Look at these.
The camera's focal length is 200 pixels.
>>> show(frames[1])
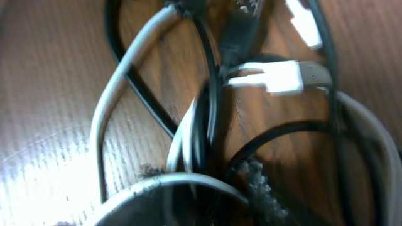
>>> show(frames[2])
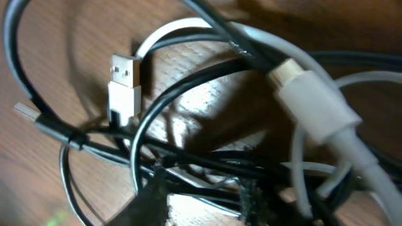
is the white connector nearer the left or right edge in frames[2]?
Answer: left
